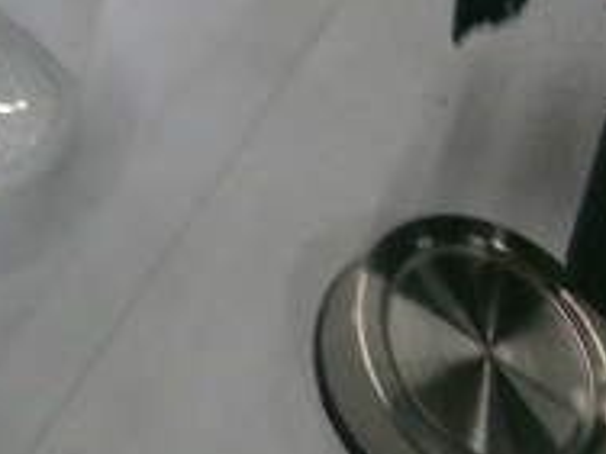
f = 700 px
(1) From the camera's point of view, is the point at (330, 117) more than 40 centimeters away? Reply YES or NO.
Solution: NO.
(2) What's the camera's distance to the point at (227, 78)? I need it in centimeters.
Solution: 21.1 centimeters.
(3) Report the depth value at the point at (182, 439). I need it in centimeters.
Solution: 15.0 centimeters.
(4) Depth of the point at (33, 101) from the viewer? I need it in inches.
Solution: 7.1 inches.
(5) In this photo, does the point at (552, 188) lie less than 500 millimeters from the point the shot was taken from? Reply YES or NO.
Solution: YES.
